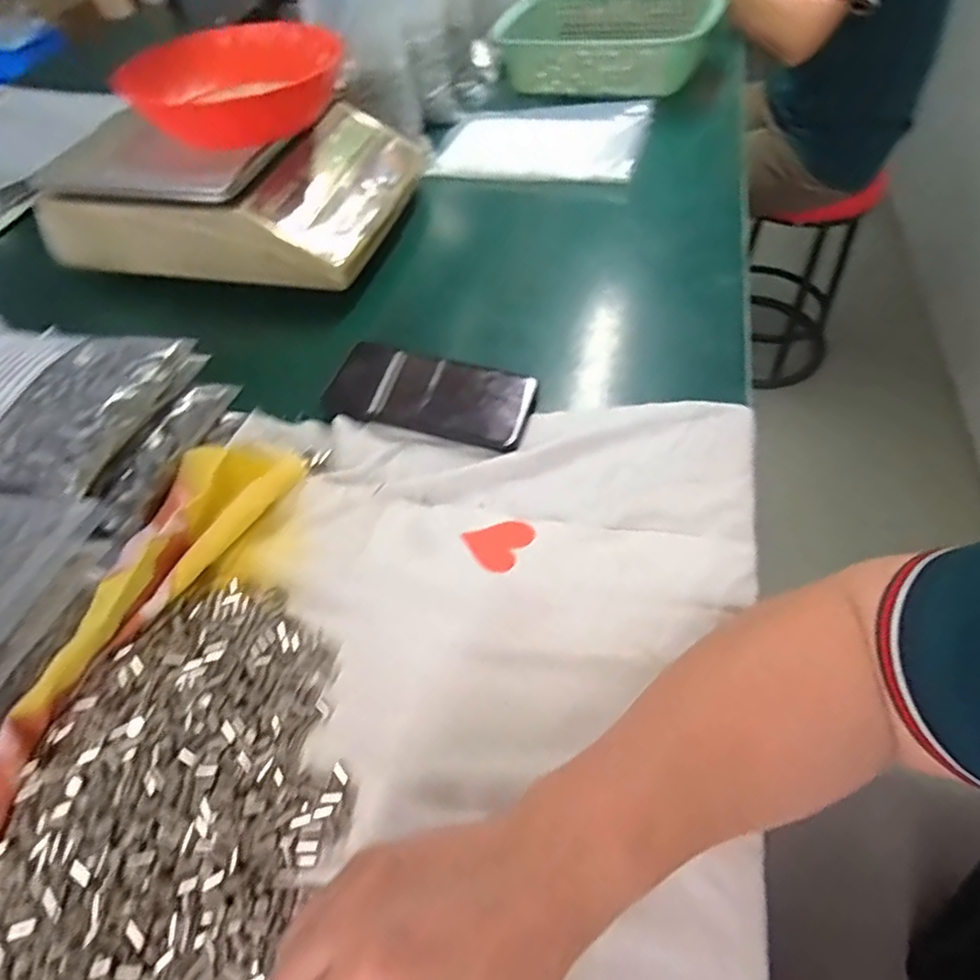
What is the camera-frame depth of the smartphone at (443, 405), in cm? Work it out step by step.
Edge pixels: (333, 377), (530, 415)
Physical size parallel to the image plane: about 15.8 cm
Size in pixels = sqrt((530 - 333)^2 + (415 - 377)^2) = 201 px
Focal length: about 610 px
Distance = focal length * physical size / size in pixels = 610 * 15.8 / 201 = 48.0 cm
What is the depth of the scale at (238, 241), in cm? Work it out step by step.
Edge pixels: (57, 262), (421, 146)
Physical size parallel to the image plane: about 41.5 cm
Size in pixels = sqrt((421 - 57)^2 + (262 - 146)^2) = 382 px
Distance = focal length * physical size / size in pixels = 610 * 41.5 / 382 = 66.3 cm
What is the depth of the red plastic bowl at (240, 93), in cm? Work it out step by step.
Edge pixels: (111, 83), (343, 62)
Physical size parallel to the image plane: about 23.3 cm
Size in pixels = sqrt((343 - 111)^2 + (83 - 62)^2) = 233 px
Distance = focal length * physical size / size in pixels = 610 * 23.3 / 233 = 61.0 cm
